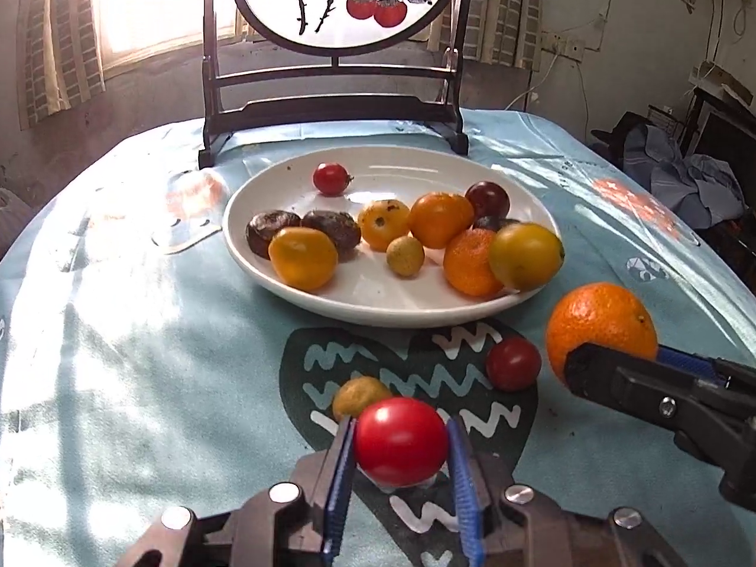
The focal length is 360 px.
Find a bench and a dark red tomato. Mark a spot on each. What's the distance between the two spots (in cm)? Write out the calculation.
Bench: at (105, 372), depth ≈ 16.9 cm
Dark red tomato: at (513, 364), depth ≈ 18.3 cm
Gap in the image plane ≈ 24.1 cm
Depth gap = 18.3 - 16.9 = 1.4 cm
Distance = √(gap in the image plane² + depth gap²) = √(24.1² + 1.4²) = 24.1 cm
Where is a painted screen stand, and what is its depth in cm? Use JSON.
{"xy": [336, 106], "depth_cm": 43.0}
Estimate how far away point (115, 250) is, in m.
0.241
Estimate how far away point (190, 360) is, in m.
0.185
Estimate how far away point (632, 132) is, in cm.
86.5
